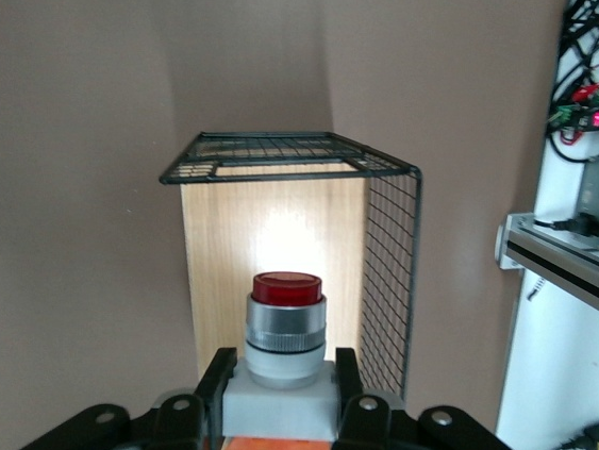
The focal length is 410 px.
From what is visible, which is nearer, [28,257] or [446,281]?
[28,257]

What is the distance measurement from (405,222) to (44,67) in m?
0.40

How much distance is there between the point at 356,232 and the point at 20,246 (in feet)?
1.27

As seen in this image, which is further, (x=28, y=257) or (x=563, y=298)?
(x=563, y=298)

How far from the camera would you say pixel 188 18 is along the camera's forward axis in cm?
43.3

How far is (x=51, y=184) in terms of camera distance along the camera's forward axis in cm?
46.1

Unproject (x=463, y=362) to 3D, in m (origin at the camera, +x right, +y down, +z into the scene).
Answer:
(0.248, 0.208, 0.612)

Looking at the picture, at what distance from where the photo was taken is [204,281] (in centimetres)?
34.9

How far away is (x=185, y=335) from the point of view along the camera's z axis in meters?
0.53

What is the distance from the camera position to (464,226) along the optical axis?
1.793 feet

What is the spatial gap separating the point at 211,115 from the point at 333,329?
26.8 cm

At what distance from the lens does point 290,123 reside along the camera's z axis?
1.568ft

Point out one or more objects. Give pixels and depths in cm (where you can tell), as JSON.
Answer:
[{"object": "red button", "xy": [284, 333], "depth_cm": 13.1}, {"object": "wire mesh wall", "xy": [392, 279]}]

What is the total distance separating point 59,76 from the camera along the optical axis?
1.418 ft

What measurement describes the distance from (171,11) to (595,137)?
55.0 centimetres

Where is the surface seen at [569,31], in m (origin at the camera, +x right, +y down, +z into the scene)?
(0.329, -0.235, 0.491)

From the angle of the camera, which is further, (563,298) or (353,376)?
(563,298)

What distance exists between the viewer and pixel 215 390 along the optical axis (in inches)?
5.05
